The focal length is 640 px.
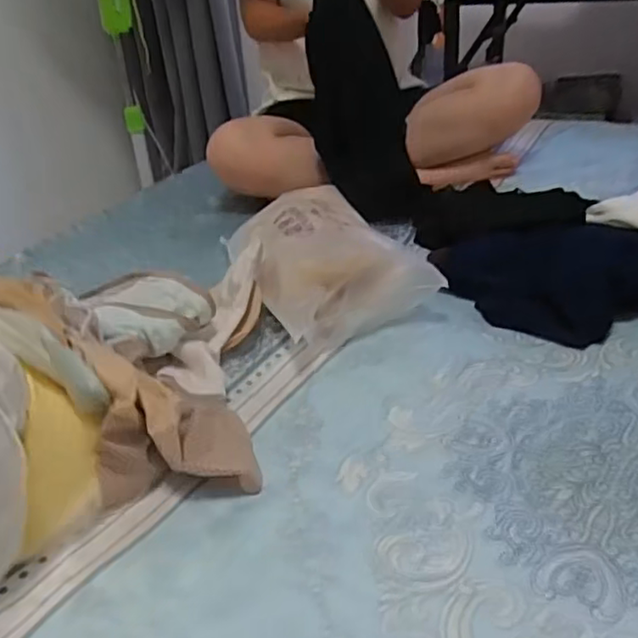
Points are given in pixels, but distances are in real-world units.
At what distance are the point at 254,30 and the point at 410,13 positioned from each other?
1.006 ft

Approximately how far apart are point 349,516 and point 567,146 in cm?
98.5

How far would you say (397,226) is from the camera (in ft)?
3.24

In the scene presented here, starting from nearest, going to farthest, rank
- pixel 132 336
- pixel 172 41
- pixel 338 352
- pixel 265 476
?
pixel 265 476
pixel 132 336
pixel 338 352
pixel 172 41

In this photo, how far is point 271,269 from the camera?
772mm

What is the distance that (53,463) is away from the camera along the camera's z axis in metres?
0.52

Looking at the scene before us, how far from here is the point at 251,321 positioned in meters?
0.73

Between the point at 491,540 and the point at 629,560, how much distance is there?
0.322 feet

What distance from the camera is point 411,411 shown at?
0.62 m

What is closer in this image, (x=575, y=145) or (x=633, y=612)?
(x=633, y=612)

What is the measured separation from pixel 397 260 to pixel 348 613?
0.39 m

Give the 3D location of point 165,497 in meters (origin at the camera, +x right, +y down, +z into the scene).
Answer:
(-0.135, 0.156, 0.561)

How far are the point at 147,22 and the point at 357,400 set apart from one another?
1591mm

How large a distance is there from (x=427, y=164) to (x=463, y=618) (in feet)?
2.85

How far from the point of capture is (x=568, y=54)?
2019mm

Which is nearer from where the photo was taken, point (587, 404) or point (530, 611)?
point (530, 611)

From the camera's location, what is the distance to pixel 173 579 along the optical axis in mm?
492

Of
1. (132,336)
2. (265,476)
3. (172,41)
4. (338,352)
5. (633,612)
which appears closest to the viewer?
(633,612)

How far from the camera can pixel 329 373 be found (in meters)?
0.69

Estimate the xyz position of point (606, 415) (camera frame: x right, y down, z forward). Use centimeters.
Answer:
(26.6, 8.9, 59.4)

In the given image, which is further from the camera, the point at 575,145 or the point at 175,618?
the point at 575,145

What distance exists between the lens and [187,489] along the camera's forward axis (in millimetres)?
564

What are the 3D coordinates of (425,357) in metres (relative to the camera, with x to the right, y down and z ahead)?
(0.116, 0.042, 0.698)
